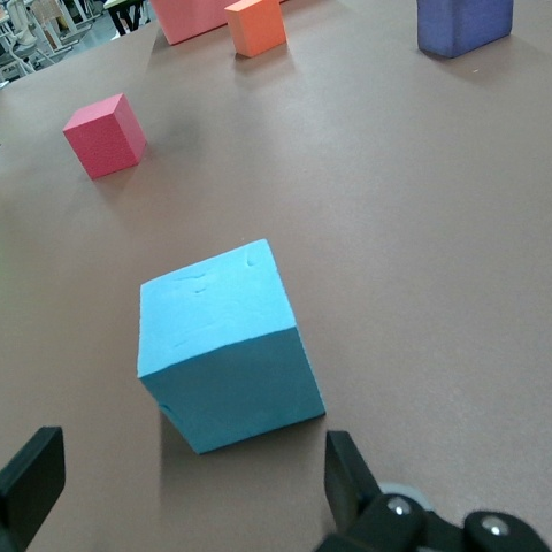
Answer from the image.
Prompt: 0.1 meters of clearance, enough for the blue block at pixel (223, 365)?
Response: Yes

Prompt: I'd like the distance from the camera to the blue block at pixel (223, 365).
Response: Its depth is about 16.8 centimeters.

